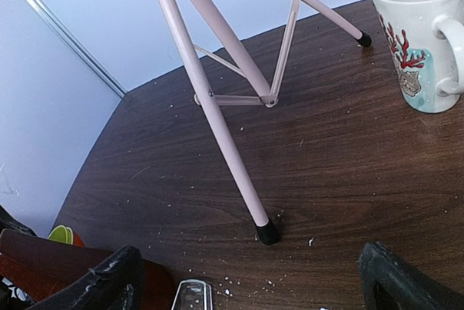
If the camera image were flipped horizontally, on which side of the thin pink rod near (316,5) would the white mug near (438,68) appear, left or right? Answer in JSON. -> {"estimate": "left"}
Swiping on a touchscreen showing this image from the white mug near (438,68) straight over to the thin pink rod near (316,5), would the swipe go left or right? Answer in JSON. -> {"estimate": "left"}
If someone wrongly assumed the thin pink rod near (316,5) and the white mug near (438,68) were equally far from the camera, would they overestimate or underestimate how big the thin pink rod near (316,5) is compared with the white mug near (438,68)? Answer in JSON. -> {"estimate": "underestimate"}
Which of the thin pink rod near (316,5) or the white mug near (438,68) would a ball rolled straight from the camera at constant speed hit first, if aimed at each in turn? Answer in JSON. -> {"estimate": "the white mug"}
